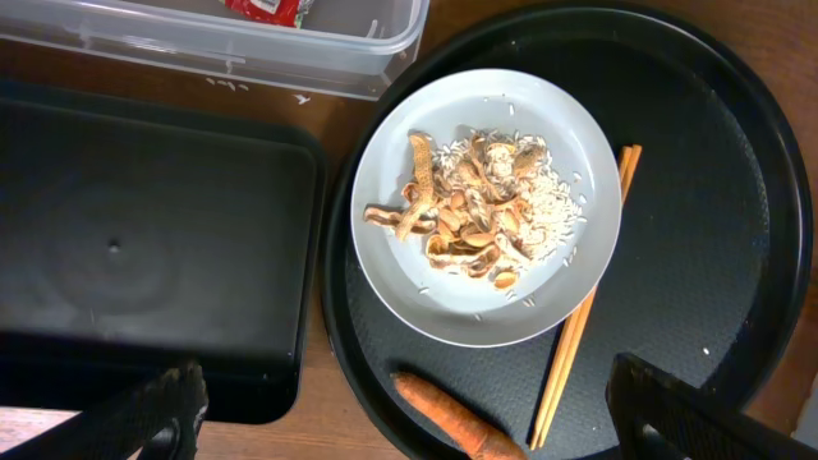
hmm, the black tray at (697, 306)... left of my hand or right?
right
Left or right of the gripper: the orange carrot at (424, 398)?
right
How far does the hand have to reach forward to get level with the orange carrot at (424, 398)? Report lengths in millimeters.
142
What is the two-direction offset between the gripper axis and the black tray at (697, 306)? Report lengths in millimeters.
right by 228, then down by 125
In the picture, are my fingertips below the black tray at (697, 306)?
yes
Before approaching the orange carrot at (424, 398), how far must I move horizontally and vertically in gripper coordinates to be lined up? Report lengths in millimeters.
right by 11, then down by 165
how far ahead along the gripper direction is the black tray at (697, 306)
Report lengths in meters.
0.197
